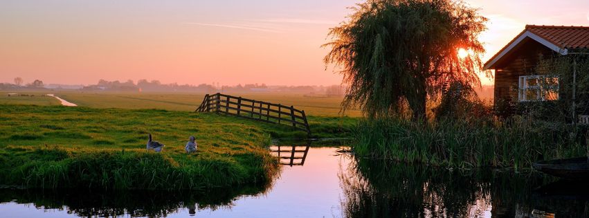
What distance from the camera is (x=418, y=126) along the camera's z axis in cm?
2234

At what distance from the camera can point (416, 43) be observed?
2823cm

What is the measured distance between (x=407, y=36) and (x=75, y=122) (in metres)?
18.2

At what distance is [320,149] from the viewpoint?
28203mm

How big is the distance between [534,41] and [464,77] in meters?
3.98

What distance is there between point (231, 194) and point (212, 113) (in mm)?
25636

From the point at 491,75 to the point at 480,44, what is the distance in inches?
71.7

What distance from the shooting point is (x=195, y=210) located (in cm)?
1387

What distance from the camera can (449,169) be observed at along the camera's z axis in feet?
67.4

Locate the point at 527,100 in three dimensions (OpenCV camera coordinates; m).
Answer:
(9.59, -0.34, 23.70)

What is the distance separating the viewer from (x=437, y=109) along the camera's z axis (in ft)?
93.5

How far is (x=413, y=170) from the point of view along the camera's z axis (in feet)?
67.2

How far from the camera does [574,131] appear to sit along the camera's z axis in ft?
69.4

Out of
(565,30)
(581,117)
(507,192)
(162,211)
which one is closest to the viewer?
(162,211)

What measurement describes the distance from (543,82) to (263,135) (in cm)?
1444

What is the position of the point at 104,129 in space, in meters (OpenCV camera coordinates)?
(-9.18, 0.97, 27.80)

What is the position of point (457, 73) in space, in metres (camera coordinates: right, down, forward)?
(8.38, -1.85, 29.59)

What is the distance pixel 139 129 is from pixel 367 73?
1141 cm

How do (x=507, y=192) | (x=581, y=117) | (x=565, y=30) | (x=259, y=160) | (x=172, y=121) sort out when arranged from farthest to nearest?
(x=172, y=121) → (x=565, y=30) → (x=581, y=117) → (x=259, y=160) → (x=507, y=192)

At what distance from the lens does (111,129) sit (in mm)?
27688

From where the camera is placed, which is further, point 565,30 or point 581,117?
point 565,30

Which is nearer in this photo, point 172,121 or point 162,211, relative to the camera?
point 162,211

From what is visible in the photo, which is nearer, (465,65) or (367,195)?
(367,195)
